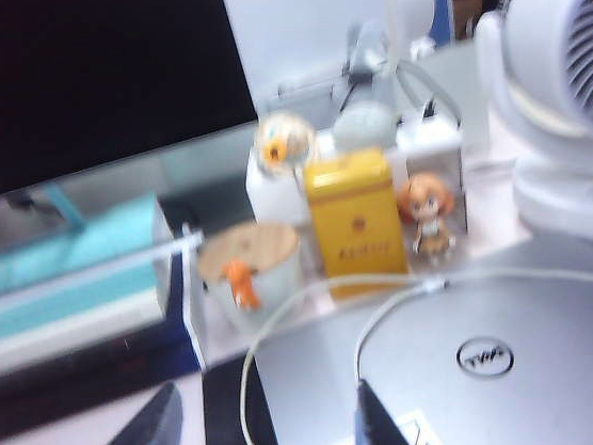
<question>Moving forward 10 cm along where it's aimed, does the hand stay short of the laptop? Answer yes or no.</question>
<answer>Yes</answer>
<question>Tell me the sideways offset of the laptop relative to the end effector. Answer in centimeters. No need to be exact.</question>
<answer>Lining my fingers up with the laptop takes a sideways move of 12 cm to the right.</answer>
